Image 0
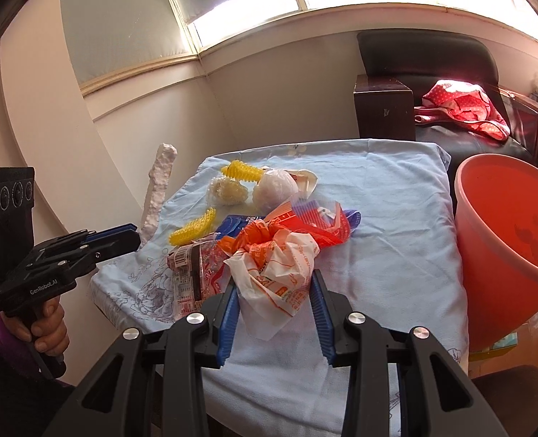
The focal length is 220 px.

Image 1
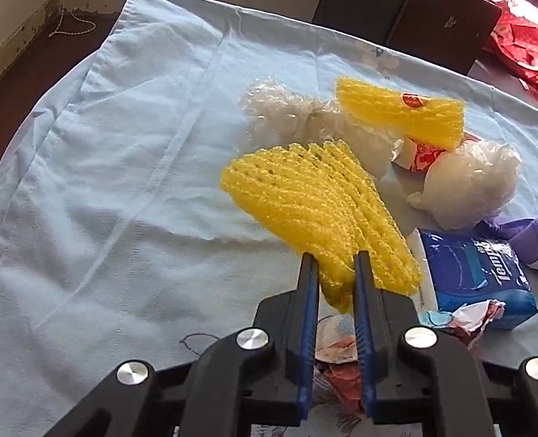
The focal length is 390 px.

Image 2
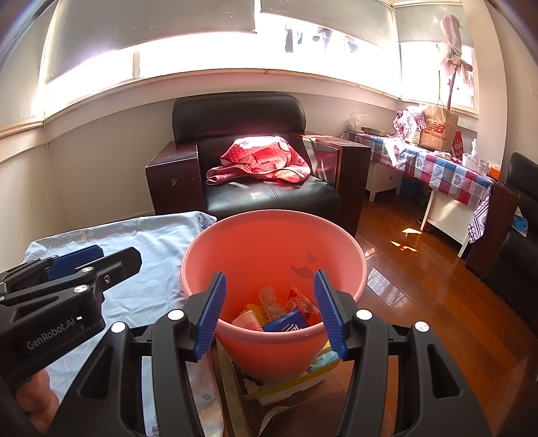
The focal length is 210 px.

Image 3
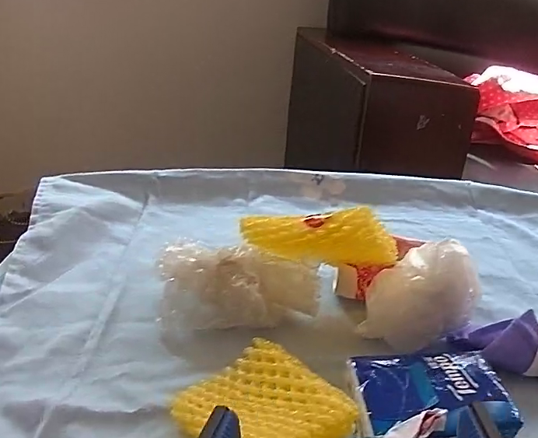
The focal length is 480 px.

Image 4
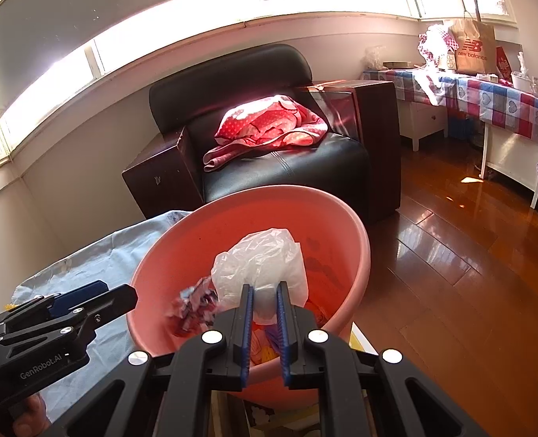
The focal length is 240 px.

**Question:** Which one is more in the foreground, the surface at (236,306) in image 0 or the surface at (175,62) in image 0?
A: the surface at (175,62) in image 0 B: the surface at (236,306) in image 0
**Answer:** B

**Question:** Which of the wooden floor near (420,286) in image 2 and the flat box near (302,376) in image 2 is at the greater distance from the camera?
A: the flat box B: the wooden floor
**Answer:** B

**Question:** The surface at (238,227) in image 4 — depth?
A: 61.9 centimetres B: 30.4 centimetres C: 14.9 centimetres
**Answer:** B

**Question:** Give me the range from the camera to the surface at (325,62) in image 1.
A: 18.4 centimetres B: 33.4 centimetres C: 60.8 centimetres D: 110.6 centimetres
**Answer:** B

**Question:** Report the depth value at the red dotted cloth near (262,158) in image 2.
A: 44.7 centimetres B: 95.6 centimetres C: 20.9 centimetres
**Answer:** B

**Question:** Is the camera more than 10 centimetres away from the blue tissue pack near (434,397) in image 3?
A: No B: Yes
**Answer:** B

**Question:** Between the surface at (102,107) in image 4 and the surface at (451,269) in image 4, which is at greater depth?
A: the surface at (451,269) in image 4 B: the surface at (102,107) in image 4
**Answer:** B

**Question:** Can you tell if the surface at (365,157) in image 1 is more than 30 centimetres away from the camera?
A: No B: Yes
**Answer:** A

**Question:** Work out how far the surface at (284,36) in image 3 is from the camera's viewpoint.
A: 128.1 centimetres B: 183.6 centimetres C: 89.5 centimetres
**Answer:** A

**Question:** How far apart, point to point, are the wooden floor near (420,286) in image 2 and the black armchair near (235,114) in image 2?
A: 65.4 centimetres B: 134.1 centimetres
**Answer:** B

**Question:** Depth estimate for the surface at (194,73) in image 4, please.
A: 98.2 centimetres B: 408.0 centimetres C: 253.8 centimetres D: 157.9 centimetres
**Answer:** A

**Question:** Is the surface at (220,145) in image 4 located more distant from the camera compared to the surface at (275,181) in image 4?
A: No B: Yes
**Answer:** B

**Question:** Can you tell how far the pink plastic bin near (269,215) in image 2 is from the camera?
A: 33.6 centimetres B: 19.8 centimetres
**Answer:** A

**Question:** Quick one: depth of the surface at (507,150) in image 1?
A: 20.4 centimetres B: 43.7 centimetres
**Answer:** A

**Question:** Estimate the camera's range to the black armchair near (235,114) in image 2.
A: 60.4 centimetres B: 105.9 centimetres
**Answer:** B

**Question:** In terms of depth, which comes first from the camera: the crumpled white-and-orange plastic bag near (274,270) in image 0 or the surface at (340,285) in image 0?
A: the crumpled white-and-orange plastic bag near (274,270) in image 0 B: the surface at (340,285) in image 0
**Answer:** A

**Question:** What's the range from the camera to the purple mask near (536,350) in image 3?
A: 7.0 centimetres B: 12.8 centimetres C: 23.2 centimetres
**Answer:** C

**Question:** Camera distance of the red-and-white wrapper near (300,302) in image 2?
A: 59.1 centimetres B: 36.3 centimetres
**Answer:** B

